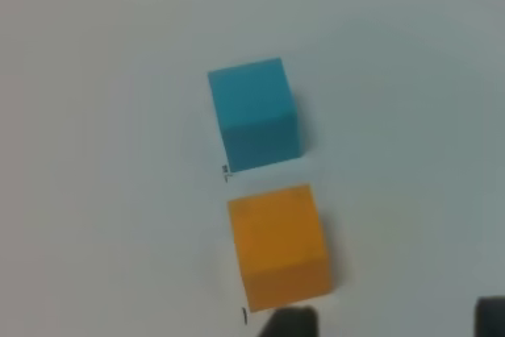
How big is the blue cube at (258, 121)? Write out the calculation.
Real size ≈ 5.7 cm
Endpoints: (245, 63), (269, 163)
Size in the image = √((269 - 245)² + (163 - 63)²) = 103 px
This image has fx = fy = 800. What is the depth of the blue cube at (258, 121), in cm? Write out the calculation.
Distance = focal length · real size / size in the image = 800 · 5.7 / 103 = 44.3 cm
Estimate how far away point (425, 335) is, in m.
0.388
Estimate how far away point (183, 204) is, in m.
0.434
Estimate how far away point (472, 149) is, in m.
0.461
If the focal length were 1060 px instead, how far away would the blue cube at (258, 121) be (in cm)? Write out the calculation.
Distance = focal length · real size / size in the image = 1060 · 5.7 / 103 = 58.7 cm
